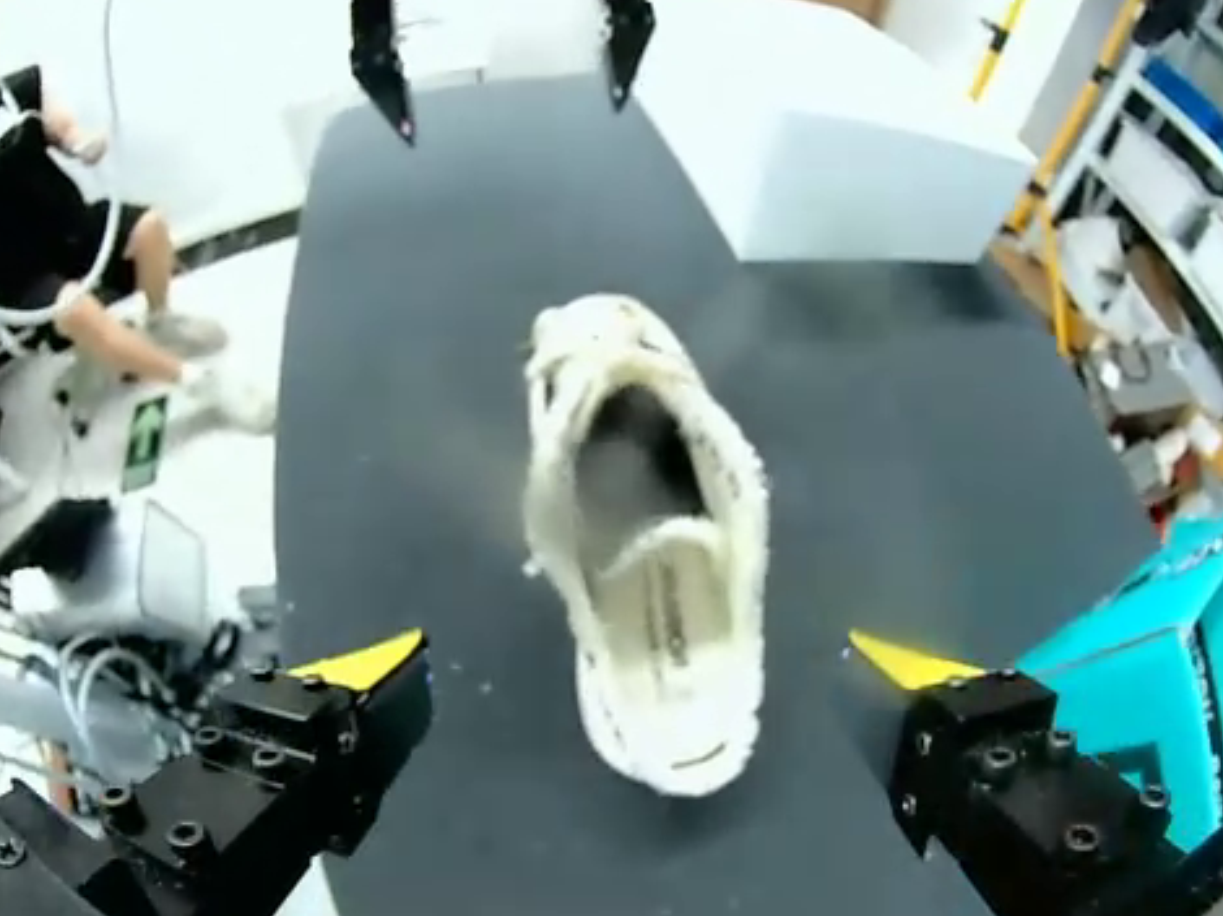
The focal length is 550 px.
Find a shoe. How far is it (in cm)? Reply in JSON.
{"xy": [649, 485], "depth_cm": 31.1}
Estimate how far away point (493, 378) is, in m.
0.334
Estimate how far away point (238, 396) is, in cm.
107.7
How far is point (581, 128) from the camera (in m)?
0.502
